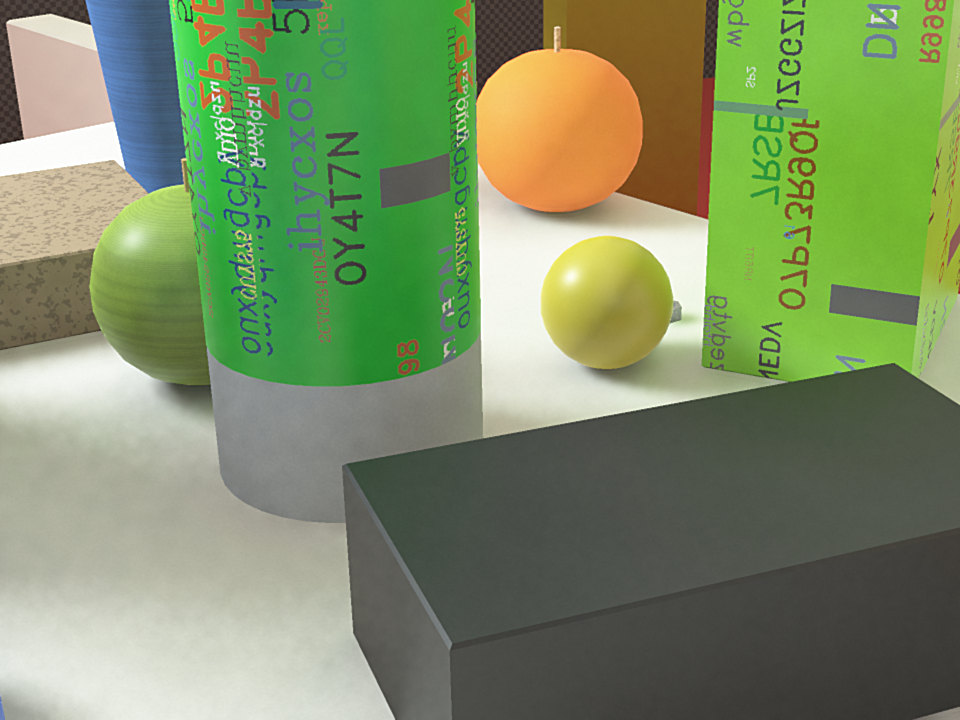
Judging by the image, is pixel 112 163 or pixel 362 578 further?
pixel 112 163

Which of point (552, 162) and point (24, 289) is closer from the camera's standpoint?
point (24, 289)

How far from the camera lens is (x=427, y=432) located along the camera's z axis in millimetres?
376

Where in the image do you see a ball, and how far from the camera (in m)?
(606, 302), 0.438 m

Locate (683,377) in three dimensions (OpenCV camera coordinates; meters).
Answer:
(0.065, 0.006, 0.457)

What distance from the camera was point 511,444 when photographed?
31.8 centimetres

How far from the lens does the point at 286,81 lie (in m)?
0.33

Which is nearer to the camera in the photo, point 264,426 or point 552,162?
point 264,426

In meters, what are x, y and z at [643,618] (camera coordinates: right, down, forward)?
(0.030, 0.048, 0.262)

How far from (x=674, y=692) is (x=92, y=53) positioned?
182.6 centimetres

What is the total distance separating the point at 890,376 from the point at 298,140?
6.05 inches

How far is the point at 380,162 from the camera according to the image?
1.117ft

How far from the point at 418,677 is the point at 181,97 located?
163mm

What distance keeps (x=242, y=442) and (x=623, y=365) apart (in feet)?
0.44

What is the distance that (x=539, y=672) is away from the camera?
25.8 cm

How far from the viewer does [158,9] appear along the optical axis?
0.57 meters

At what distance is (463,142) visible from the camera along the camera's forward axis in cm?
35.8

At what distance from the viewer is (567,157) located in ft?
1.88
